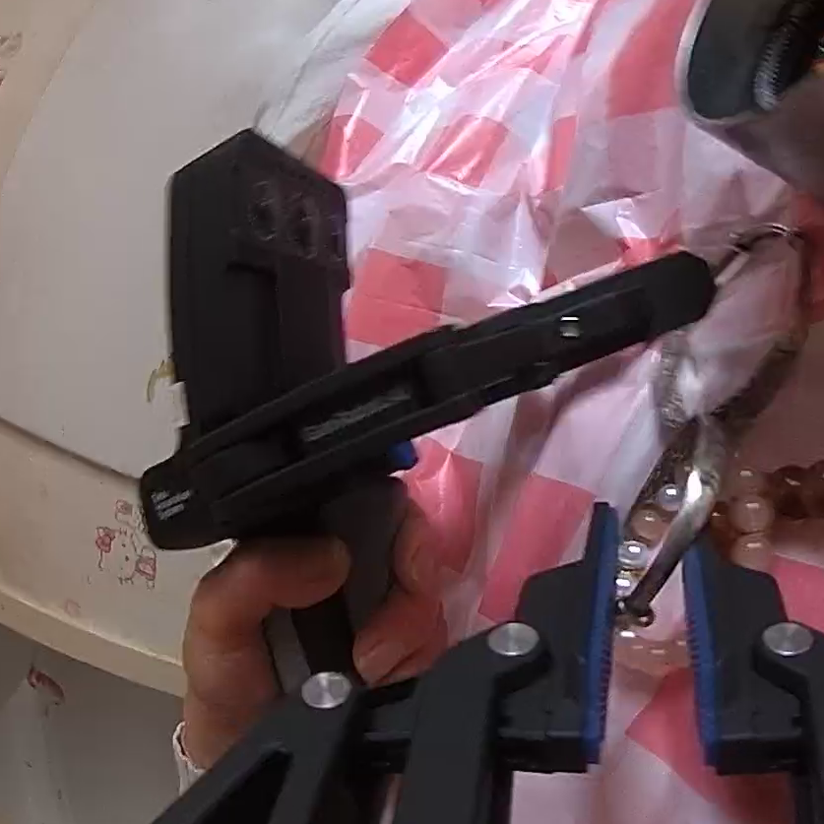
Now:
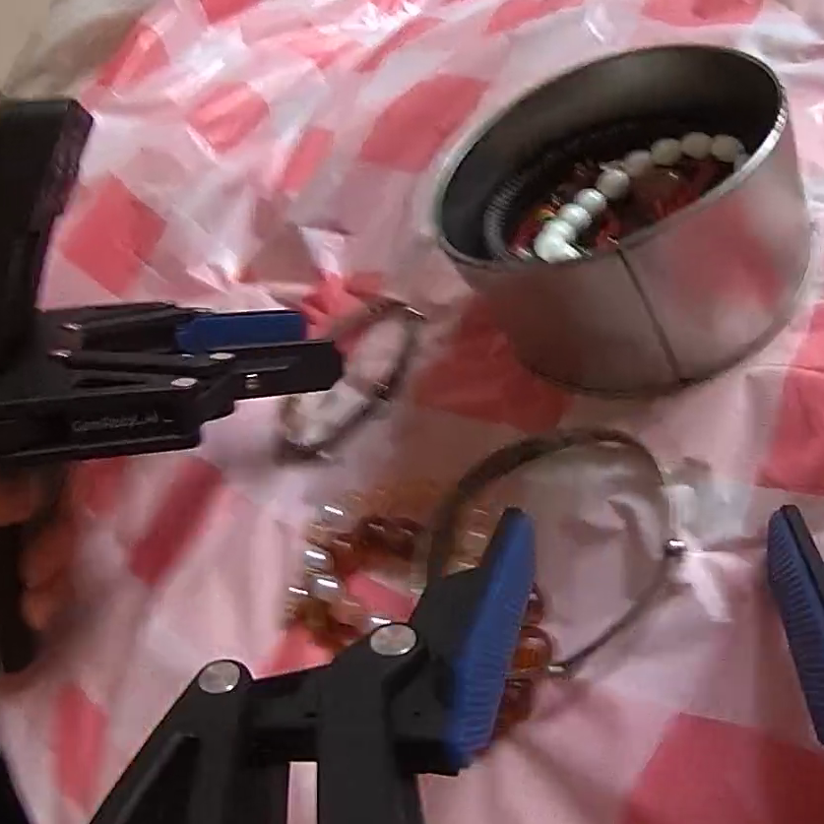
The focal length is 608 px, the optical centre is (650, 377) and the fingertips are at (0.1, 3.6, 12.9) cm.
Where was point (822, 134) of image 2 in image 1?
out of view
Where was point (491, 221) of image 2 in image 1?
[762, 90]
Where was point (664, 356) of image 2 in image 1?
out of view
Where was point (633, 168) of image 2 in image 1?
out of view
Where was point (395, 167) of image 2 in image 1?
[653, 109]
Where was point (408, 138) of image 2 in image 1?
[651, 76]
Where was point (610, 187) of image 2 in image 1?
out of view
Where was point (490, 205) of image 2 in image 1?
[756, 80]
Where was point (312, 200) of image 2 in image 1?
[581, 178]
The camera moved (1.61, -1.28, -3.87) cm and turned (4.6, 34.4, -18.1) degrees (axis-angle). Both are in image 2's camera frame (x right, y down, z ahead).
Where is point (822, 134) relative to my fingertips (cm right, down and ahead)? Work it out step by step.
In image 1: out of view, so can't triangulate
Depth by eye: about 19.5 cm
Right of the camera: about 6.1 cm
Down from the camera: about -8.5 cm
From the fingertips = (right, down, depth) - fingertips = (6.1, -8.5, 19.5) - (0.1, 3.6, 12.9) = (6.0, -12.1, 6.6) cm
Is that point where the fingertips would close? no
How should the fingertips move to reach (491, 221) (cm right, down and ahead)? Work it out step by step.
In image 1: (762, 90)
Lens distortion: too large to triangulate
Depth by eye: about 17.5 cm
Right of the camera: about -4.8 cm
Down from the camera: about -4.7 cm
From the fingertips = (right, down, depth) - fingertips = (-4.8, -4.7, 17.5) - (0.1, 3.6, 12.9) = (-4.9, -8.3, 4.6) cm
Is that point where the fingertips would close? no
